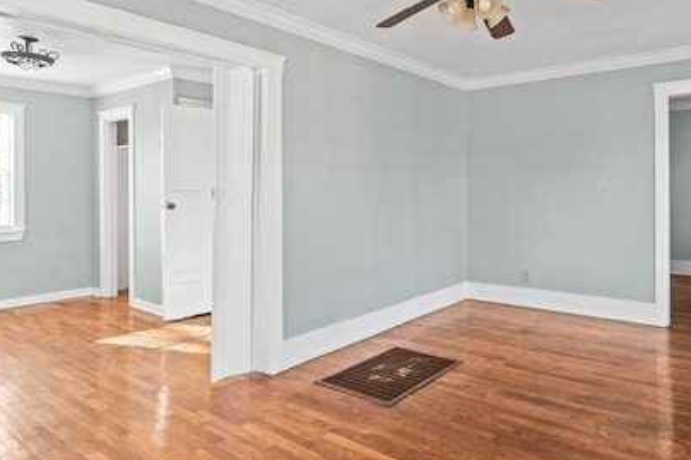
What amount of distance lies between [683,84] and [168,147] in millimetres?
5008

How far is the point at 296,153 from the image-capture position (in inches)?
149

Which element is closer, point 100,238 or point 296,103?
point 296,103

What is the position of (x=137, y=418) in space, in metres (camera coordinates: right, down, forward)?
(-1.16, 1.06, 3.13)

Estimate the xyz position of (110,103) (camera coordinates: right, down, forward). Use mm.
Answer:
(-2793, -1566, 6312)

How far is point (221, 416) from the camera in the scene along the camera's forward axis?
10.1 ft

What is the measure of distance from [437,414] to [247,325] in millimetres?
1550

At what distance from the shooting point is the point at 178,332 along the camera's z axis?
16.2ft

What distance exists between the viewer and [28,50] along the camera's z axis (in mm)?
4636

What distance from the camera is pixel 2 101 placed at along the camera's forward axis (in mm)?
5975

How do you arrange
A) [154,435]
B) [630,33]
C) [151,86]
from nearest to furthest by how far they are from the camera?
[154,435] < [630,33] < [151,86]

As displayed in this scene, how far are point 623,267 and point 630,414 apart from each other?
86.2 inches

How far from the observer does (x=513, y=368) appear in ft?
11.4

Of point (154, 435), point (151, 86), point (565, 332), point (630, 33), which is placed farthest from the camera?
point (151, 86)

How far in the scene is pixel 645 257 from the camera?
14.1 feet

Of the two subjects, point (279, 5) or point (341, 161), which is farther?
point (341, 161)

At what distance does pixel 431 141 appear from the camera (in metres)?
5.10

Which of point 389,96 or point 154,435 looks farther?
point 389,96

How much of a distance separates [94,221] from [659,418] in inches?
252

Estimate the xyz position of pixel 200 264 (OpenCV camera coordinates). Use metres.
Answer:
(-1.48, 0.34, 5.53)

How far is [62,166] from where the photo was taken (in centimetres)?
643

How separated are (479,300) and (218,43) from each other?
12.8 ft

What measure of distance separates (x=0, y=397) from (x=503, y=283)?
4352 mm
